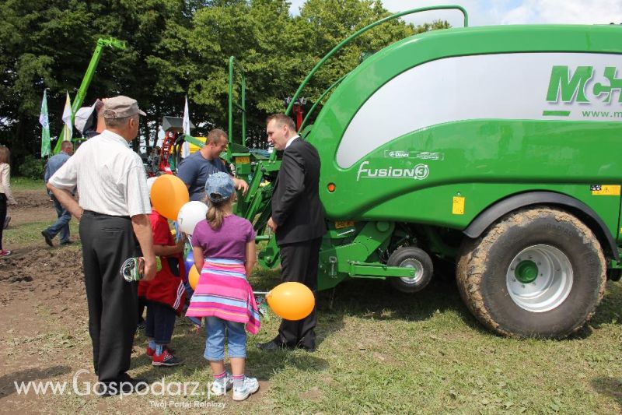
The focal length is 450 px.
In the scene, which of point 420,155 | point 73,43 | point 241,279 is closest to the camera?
point 241,279

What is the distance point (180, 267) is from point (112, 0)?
26.5 meters

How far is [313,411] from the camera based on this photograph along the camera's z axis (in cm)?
296

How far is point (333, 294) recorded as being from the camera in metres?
5.11

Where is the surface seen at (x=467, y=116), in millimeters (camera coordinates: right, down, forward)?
(1323, -768, 3799)

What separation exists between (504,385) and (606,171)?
2000 millimetres

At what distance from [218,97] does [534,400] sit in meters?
25.2

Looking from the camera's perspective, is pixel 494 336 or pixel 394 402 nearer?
pixel 394 402

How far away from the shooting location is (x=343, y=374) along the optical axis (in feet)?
11.2

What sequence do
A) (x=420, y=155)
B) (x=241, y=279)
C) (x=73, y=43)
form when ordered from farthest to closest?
1. (x=73, y=43)
2. (x=420, y=155)
3. (x=241, y=279)

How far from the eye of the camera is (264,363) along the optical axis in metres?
3.58

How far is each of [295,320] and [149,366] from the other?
1.23 m

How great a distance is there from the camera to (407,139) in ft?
12.6

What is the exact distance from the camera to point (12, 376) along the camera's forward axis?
339 cm

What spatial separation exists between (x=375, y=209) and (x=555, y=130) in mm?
1629

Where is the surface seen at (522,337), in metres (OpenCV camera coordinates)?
(1.86, 1.14, 3.95)

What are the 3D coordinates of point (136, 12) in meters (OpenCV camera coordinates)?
(-9.98, -11.16, 25.73)

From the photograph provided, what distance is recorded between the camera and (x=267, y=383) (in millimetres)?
3289

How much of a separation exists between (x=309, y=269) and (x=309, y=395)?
1.05 metres

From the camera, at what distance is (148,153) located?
27.1 metres

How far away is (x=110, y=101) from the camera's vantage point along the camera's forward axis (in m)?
2.99

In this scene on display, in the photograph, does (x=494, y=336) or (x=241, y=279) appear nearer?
(x=241, y=279)

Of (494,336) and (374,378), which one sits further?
(494,336)
